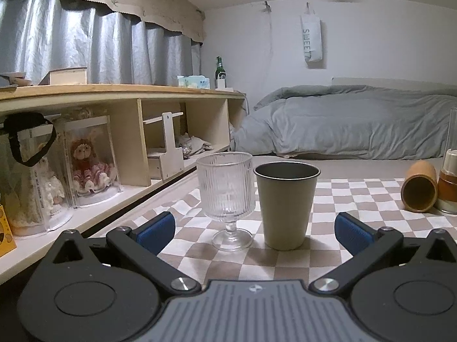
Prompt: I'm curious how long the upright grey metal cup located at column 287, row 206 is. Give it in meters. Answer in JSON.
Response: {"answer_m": 0.121}

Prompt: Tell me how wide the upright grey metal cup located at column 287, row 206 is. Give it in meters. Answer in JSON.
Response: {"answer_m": 0.066}

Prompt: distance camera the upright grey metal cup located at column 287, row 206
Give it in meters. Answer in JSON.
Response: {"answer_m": 0.282}

